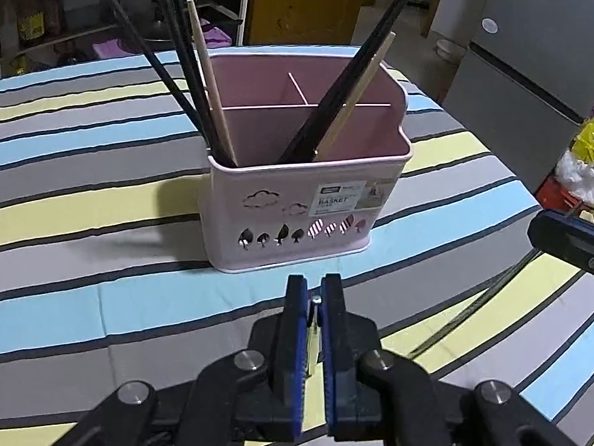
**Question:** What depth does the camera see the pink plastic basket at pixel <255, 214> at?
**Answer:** 10.1 inches

